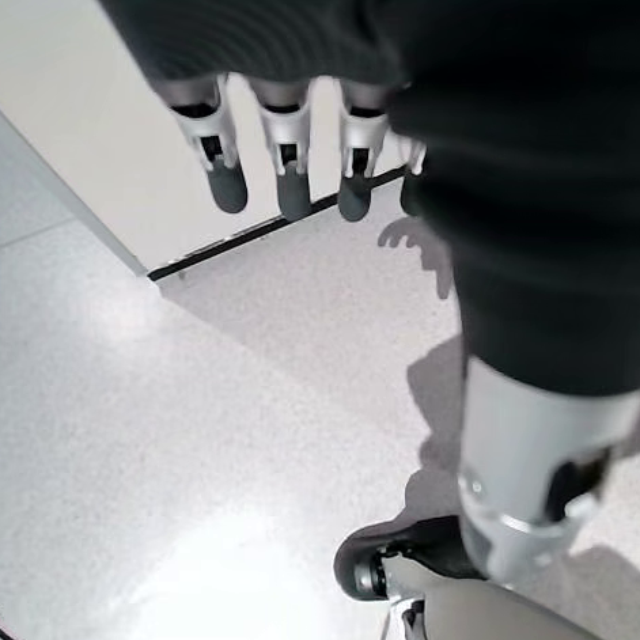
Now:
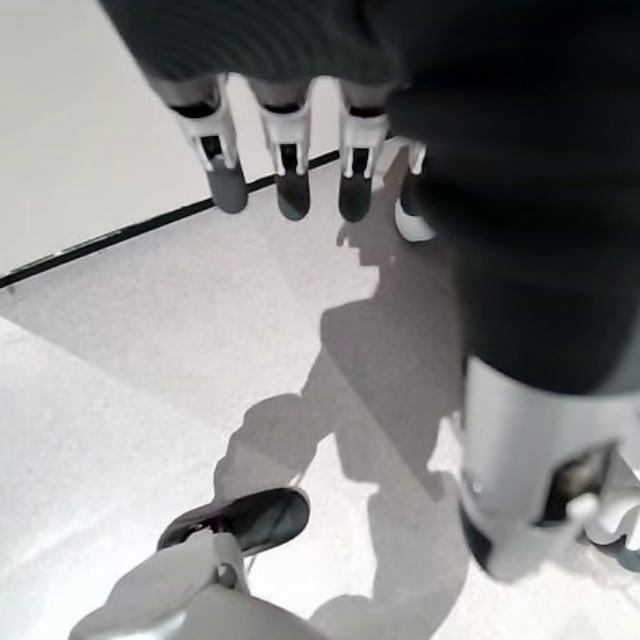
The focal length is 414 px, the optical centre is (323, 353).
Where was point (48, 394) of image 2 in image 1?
[218, 385]
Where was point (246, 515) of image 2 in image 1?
[438, 542]
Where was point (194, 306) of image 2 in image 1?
[363, 295]
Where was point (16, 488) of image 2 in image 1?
[190, 483]
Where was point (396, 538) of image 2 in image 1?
[621, 591]
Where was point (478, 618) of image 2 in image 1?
out of view
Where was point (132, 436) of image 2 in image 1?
[302, 436]
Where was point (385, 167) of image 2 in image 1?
hidden
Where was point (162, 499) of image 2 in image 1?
[336, 510]
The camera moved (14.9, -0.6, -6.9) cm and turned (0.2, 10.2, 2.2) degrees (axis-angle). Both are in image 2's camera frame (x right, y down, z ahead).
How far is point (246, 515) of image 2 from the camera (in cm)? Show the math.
Match in image 1: (438, 542)
Lens distortion: small
Corrected for the turn = (438, 542) rotated by (-0.2, -10.2, -2.2) degrees = (369, 534)
Disparity in x = 369 - 246 = 123 px
Pixels from centre = 369 - 323 = 46 px
Depth = (focal length * move right - pixels from centre * move ahead) / disparity = (414 * 14.9 - 46 * (-6.9)) / 123 = (6168.6 - (-317.4)) / 123 = 6486 / 123 = 52.7 cm
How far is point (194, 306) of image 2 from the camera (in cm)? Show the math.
Match in image 1: (363, 295)
Lens distortion: small
Corrected for the turn = (363, 295) rotated by (-0.2, -10.2, -2.2) degrees = (287, 296)
Disparity in x = 287 - 194 = 93 px
Pixels from centre = 287 - 323 = -36 px
Depth = (focal length * move right - pixels from centre * move ahead) / disparity = (414 * 14.9 - (-36) * (-6.9)) / 93 = (6168.6 - 248.4) / 93 = 5920.2 / 93 = 63.7 cm
